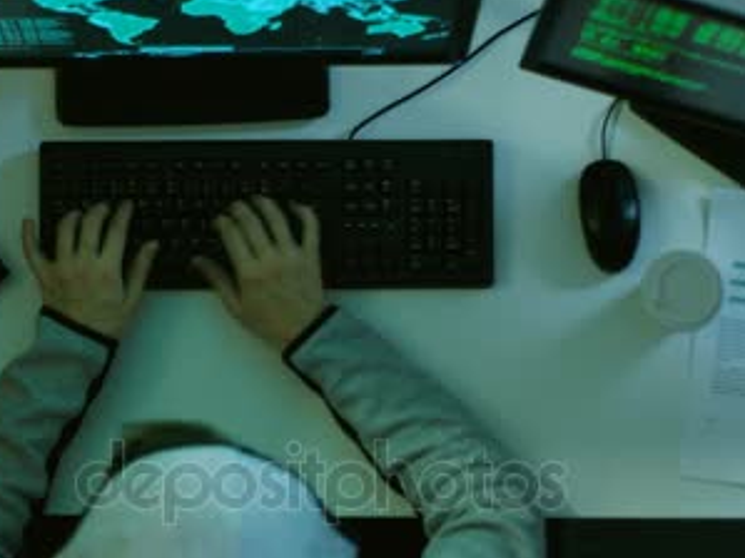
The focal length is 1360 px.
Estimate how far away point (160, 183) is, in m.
1.34
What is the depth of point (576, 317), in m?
1.35
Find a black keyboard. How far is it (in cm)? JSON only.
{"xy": [327, 175], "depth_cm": 133.8}
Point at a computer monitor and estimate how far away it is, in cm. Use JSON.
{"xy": [173, 18], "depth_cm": 119.9}
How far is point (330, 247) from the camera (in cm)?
133.6
